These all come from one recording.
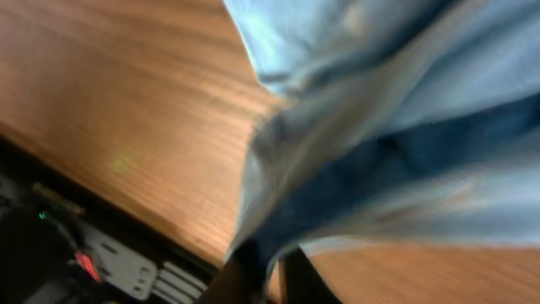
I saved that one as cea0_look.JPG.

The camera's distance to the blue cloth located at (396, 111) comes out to 136 mm.
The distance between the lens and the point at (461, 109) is 129 mm.
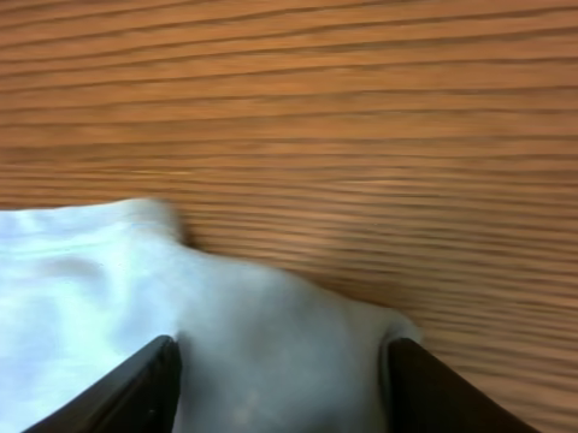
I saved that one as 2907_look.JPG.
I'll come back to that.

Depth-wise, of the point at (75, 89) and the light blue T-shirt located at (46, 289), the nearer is the light blue T-shirt located at (46, 289).
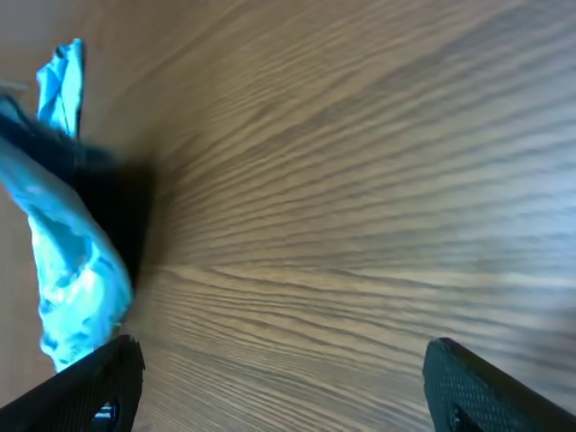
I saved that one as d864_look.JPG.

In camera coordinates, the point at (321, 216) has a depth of 250 mm.
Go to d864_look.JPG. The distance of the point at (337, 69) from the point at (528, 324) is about 174 mm.
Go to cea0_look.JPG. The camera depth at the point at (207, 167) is 188 mm.
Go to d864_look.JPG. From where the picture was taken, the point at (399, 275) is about 211 mm away.
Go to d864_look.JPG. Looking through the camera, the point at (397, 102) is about 215 mm away.
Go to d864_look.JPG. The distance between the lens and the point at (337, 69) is 244 mm.
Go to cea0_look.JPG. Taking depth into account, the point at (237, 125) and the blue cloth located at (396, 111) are 88 mm apart.
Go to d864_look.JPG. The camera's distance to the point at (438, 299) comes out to 196 mm.
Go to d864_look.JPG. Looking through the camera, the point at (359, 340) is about 226 mm away.
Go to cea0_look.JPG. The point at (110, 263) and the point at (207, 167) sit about 140 mm from each other.
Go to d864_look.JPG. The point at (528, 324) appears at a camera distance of 168 mm.
